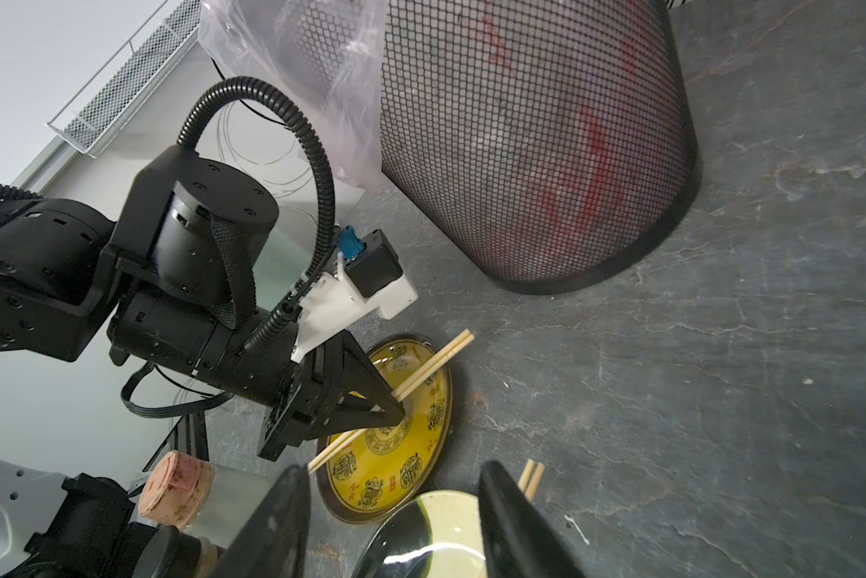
Prompt: Along the tool's pointing axis, how far past the tip is the yellow patterned dish at (371, 478) in inches? No need to be exact.
Response: About 5 inches.

Prompt: Give me the fingertip distance to the stick at (460, 342). (Unit: inches) No need to be exact.
Response: Close to 8 inches.

Prompt: left or right of the gripper, the yellow patterned dish at (371, 478)?
Response: Left, that's it.

